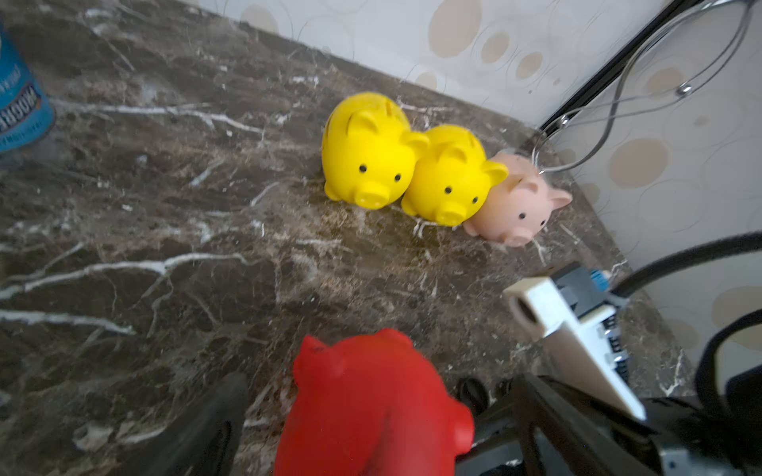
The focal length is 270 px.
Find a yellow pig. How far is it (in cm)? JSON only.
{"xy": [456, 175], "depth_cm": 28.5}
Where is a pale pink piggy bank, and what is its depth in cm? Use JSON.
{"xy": [512, 217], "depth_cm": 32.5}
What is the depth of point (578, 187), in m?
0.65
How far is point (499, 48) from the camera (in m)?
0.57
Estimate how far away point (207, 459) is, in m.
0.08
